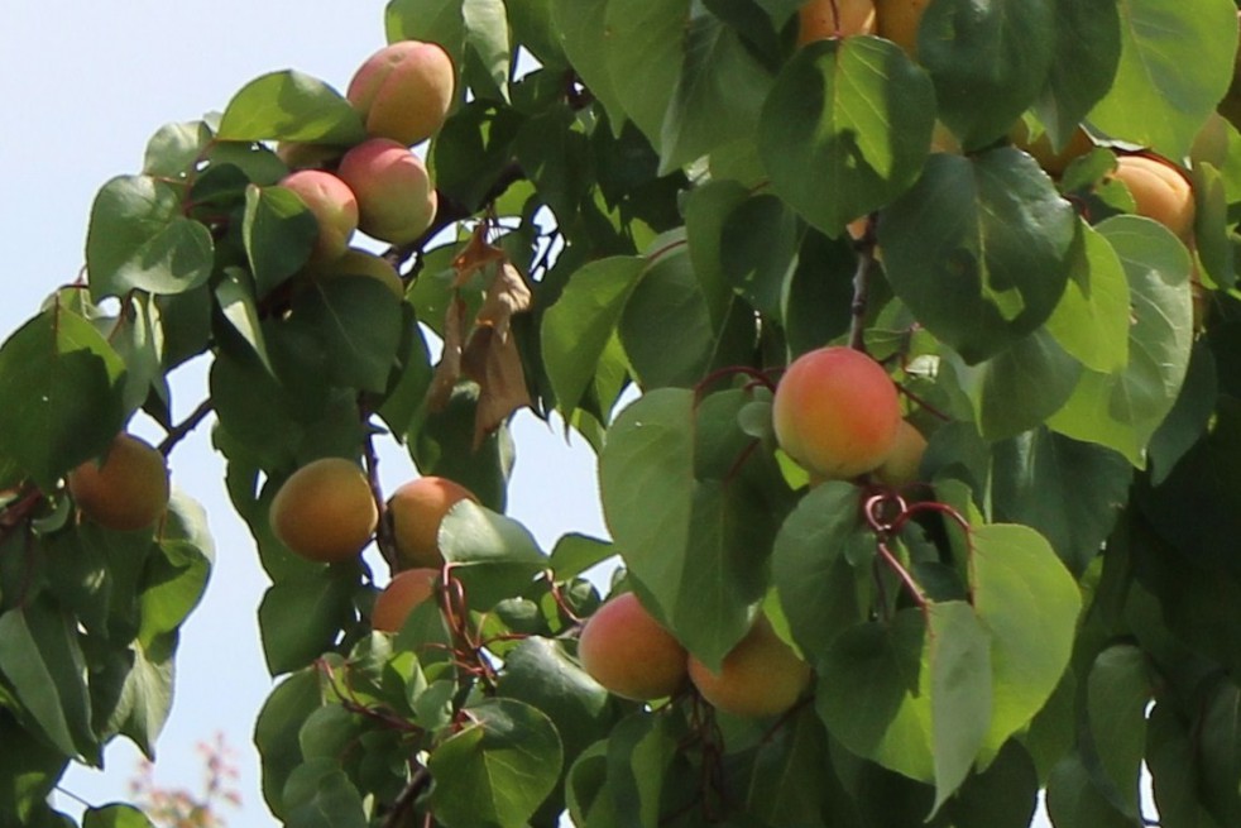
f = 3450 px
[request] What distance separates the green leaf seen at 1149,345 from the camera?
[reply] Roughly 131 centimeters.
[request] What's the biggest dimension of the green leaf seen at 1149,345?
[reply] Roughly 9 centimeters.
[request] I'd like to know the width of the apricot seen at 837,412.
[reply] Roughly 5 centimeters.
